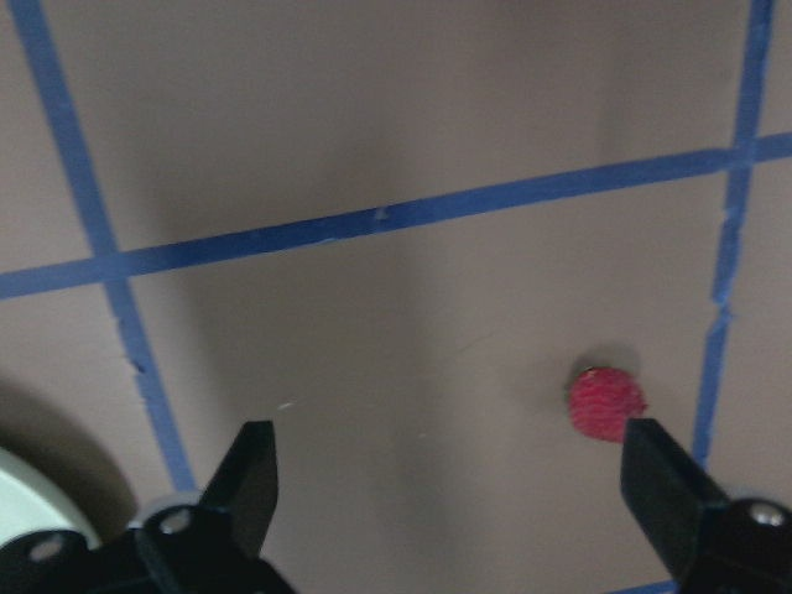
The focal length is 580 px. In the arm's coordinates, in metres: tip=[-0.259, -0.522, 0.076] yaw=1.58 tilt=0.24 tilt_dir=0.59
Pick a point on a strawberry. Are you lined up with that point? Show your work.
Strawberry: at (606, 404)
Where the gripper would land: (411, 315)
Gap right in the picture ≈ 0.076 m
Gap up in the picture ≈ -0.034 m
Picture right, in the arm's axes = (cos(yaw), sin(yaw)) = (cos(1.58), sin(1.58)) = (-0.009, 1.000)
Picture up, in the arm's axes = (-sin(yaw), cos(yaw)) = (-1.000, -0.009)
Move = gap right · picture right + gap up · picture up = 0.076 · (-0.009, 1.000) + (-0.034) · (-1.000, -0.009) = (0.033, 0.076) m
Target = tip + move = (-0.259, -0.522) + (0.033, 0.076) = (-0.226, -0.446) m
Distance to move = √(0.033² + 0.076²) = 0.083 m
Lined up (within 0.02 m)? 0.083 ≥ 0.02, so no
